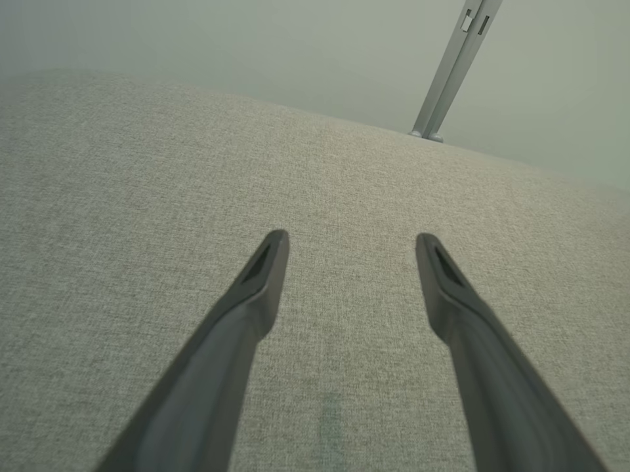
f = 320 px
<question>How far apart, point to point, are point (232, 145) and point (81, 353)? Report lengths in inches.</question>
<answer>7.6</answer>
<question>I want to know how far point (407, 80) is from the camera. Report lengths in inches.</question>
<answer>24.0</answer>
<question>camera to point (232, 145) longer than camera to point (569, 210)?</question>
<answer>No.</answer>
